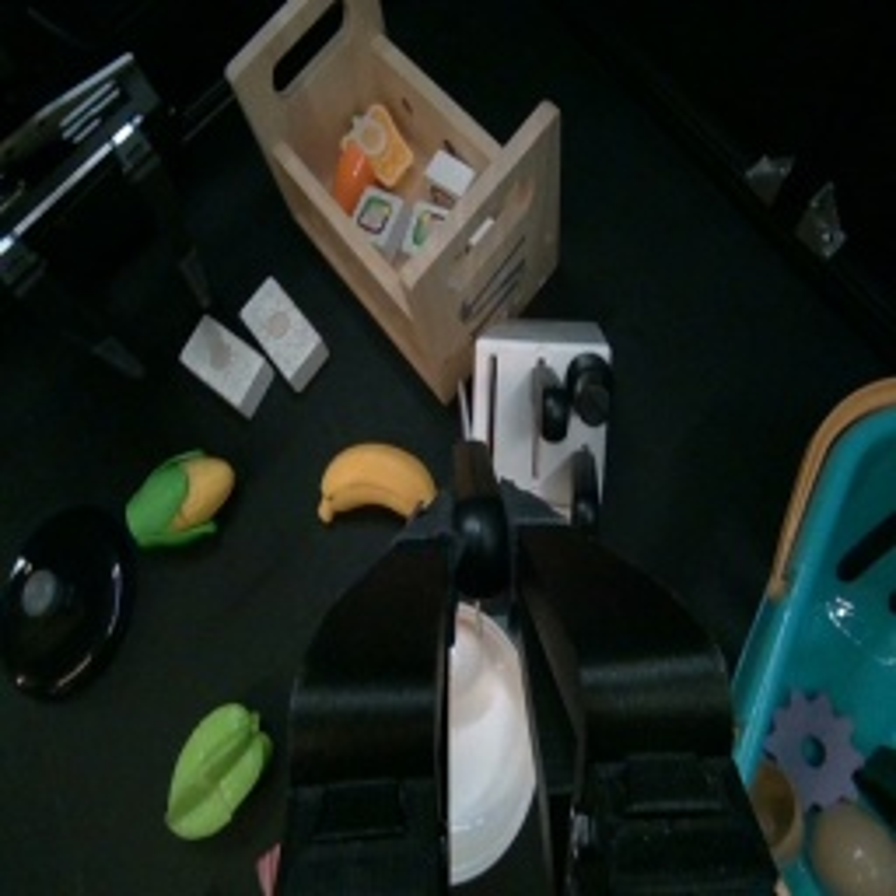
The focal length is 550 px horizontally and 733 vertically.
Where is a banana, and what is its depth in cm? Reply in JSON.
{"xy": [365, 474], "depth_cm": 39.0}
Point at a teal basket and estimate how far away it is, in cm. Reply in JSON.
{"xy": [827, 631], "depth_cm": 32.2}
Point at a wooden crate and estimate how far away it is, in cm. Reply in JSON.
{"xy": [470, 271], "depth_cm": 35.0}
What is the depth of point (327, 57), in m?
0.418
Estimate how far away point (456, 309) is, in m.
0.360
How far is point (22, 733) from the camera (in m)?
0.411
